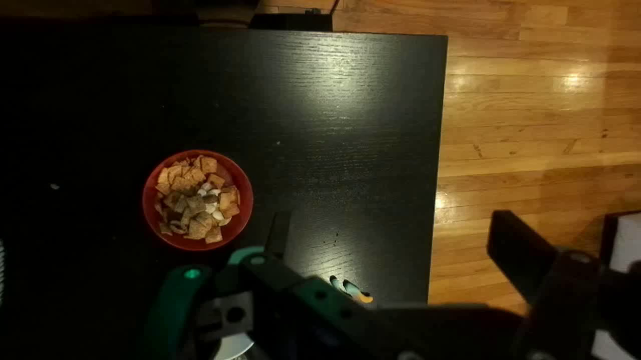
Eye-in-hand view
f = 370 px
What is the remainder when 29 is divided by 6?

The remainder is 5, because 6 times 4 is 24 and 29 minus 24 is 5.

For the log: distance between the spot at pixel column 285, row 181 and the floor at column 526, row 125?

Around 133 centimetres.

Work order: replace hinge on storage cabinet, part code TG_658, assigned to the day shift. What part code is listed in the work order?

TG_658

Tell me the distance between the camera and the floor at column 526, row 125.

Around 148 centimetres.

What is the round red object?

A bowl

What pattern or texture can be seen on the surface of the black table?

Fine wood grain

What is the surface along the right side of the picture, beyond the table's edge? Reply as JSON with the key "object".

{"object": "wooden floor"}

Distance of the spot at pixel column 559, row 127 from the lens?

Around 152 centimetres.

